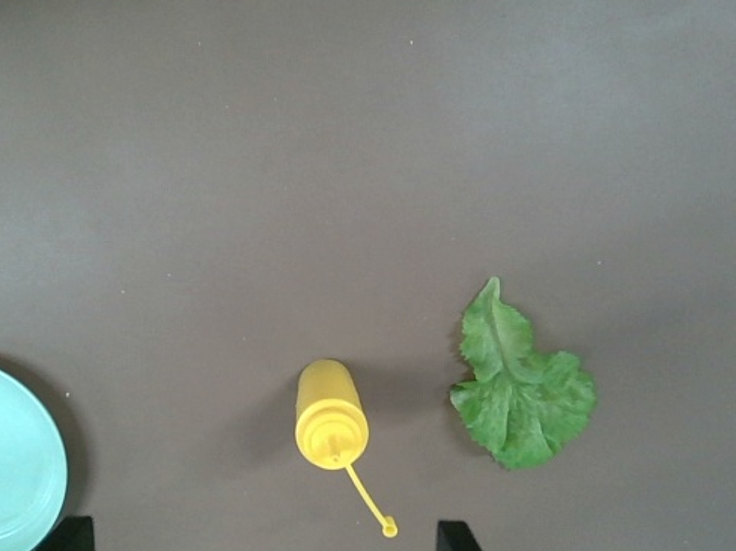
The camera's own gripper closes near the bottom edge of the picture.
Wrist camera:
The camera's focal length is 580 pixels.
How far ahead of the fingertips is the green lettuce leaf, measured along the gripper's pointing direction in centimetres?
Roughly 34.5 centimetres.
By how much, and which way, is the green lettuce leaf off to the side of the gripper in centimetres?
20.7 centimetres right.
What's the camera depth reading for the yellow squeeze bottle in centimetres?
Roughly 36.9 centimetres.
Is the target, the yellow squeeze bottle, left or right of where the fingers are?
Right.
